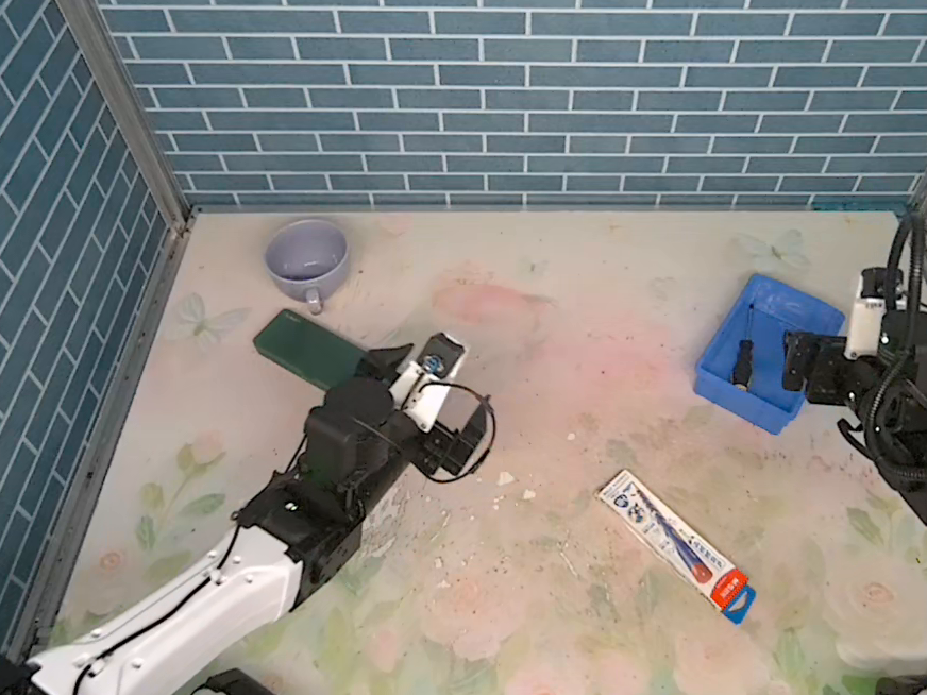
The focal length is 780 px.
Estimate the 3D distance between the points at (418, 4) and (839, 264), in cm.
71.9
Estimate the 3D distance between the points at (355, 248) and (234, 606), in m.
0.711
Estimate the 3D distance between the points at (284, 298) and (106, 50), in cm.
39.2
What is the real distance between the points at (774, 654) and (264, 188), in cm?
95.9
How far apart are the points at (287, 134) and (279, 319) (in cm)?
28.2
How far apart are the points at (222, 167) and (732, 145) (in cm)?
78.1
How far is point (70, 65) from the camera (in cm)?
99.3
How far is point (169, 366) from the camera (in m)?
1.059
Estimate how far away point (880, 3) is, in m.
1.001
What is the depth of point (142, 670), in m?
0.466
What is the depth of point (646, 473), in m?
0.950
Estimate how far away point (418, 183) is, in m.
1.236
